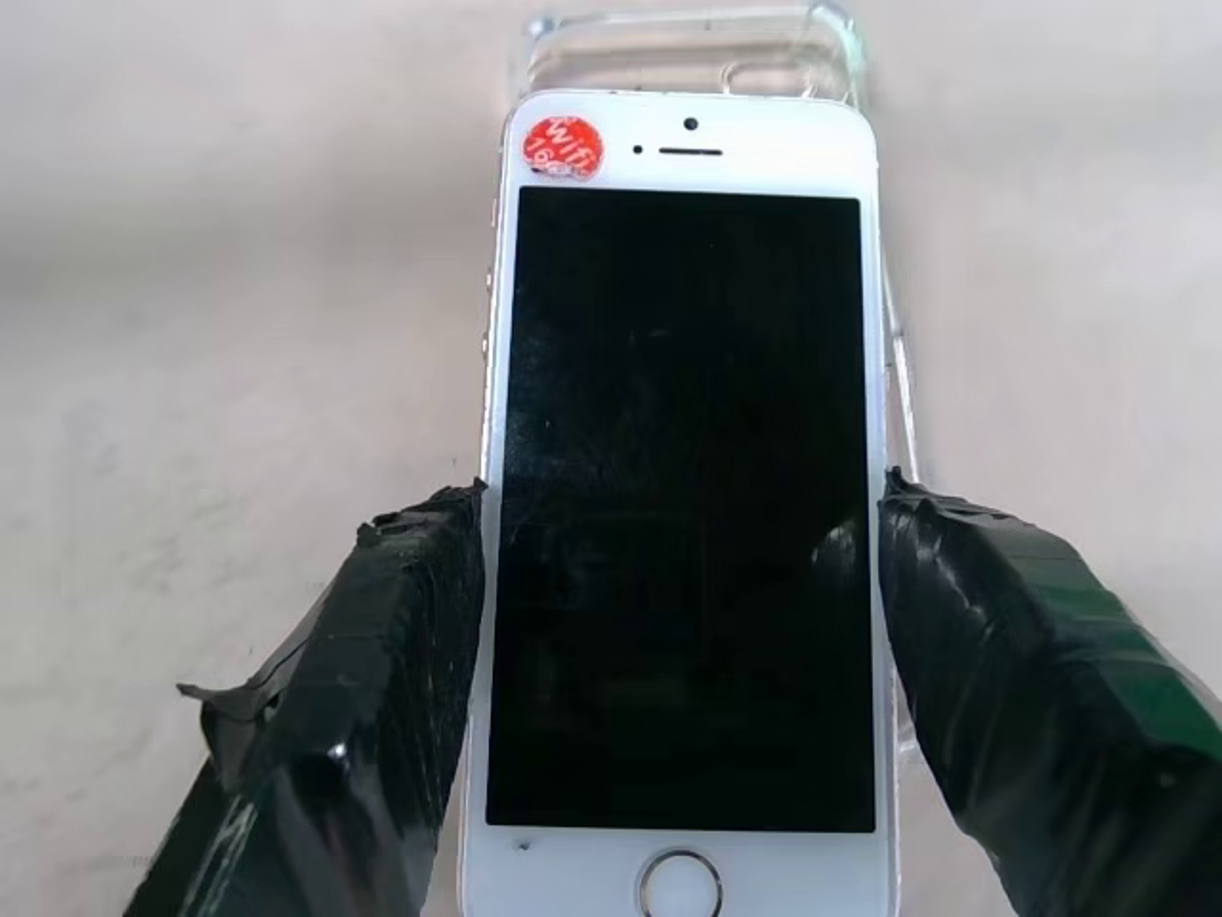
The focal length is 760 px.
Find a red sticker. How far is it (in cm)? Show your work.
Pixel: (562, 146)
Edges: (522, 148), (604, 148)
Apparent size = 604 - 522 = 82 px
Physical size ≈ 1.2 cm
Distance = focal length · physical size / apparent size = 760 · 1.2 / 82 = 11.1 cm
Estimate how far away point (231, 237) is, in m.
0.117
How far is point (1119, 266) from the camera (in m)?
0.122
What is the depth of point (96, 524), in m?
0.109
